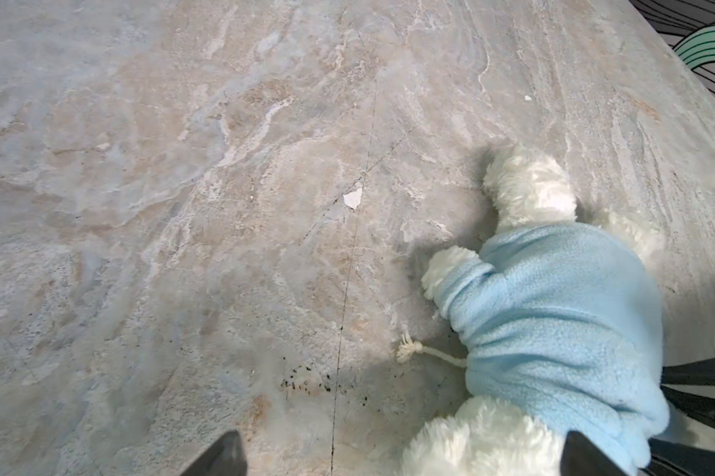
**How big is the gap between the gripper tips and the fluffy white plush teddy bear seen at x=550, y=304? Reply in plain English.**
I'd put it at 15.2 cm.

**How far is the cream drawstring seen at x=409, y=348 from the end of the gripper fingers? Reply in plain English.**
It's 18.0 cm.

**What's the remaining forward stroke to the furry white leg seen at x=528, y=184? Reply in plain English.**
Roughly 21.6 cm ahead of the tips.

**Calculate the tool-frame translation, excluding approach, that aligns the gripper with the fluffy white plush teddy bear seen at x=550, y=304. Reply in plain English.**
The gripper should go 8.8 cm to the right and 4.5 cm down.

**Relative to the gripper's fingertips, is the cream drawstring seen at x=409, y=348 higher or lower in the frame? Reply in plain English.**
The cream drawstring seen at x=409, y=348 is higher in the frame.

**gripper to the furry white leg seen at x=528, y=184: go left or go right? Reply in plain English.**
That's right.

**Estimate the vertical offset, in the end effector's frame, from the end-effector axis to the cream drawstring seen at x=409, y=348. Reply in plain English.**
The up/down offset of the cream drawstring seen at x=409, y=348 from the tool axis, in the end effector's frame, is 10.5 cm down.

